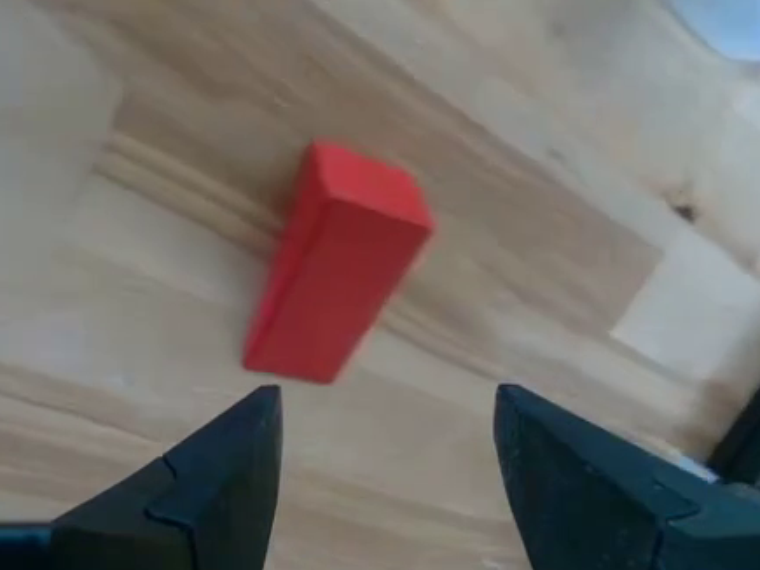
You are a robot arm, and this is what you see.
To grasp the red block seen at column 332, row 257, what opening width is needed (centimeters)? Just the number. 3.3
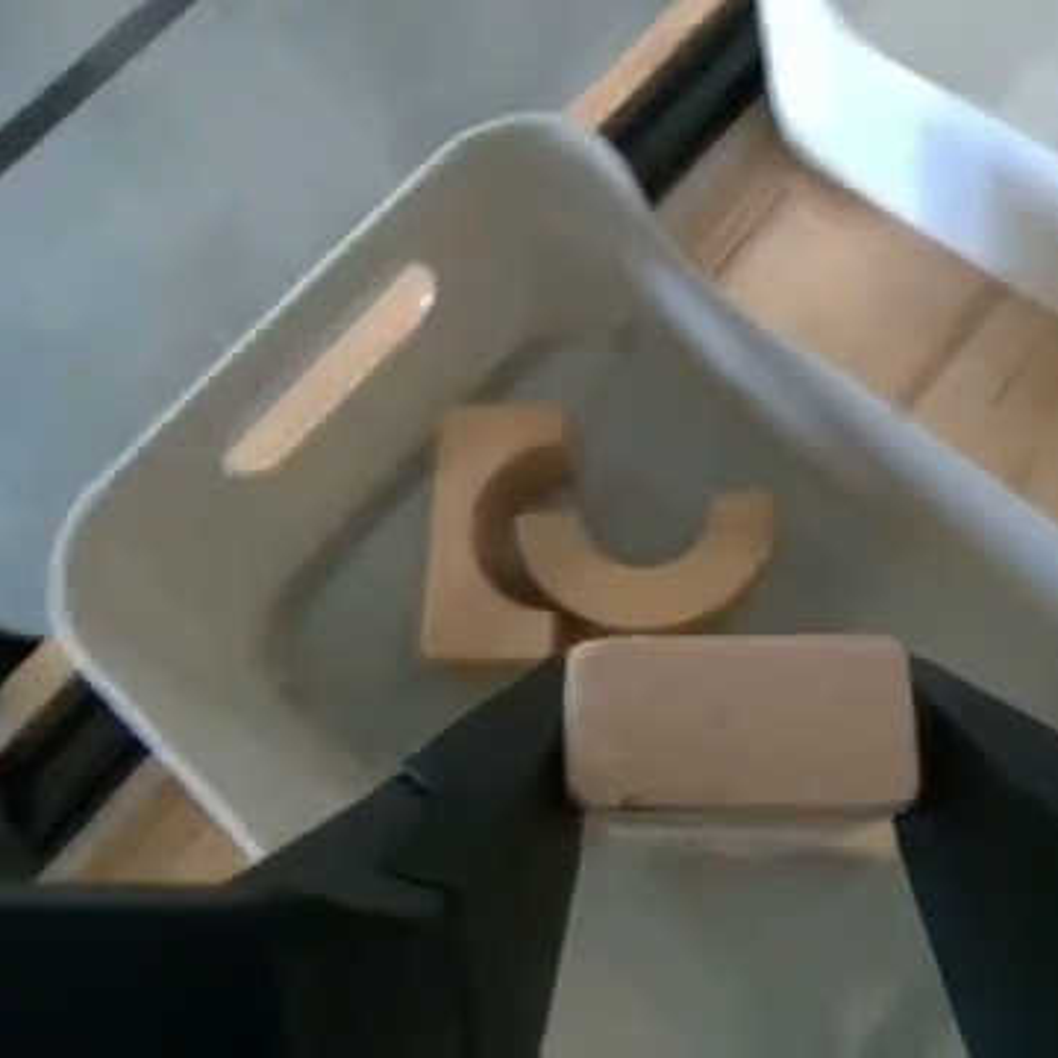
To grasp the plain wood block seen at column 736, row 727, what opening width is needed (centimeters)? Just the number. 1.7
